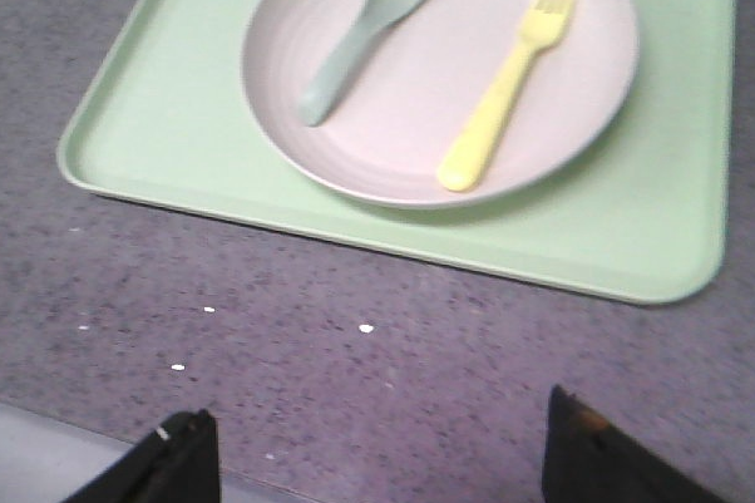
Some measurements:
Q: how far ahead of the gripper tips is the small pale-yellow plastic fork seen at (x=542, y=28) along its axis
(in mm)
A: 309 millimetres
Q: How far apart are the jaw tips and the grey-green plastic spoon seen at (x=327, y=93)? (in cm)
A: 30.1 centimetres
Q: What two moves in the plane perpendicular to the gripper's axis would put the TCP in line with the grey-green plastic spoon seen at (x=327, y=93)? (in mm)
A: left 28 millimetres; up 47 millimetres
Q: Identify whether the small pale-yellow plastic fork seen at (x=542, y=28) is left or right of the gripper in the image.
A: right
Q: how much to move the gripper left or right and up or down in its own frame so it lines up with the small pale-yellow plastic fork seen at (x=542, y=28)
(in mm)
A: right 102 millimetres; up 83 millimetres
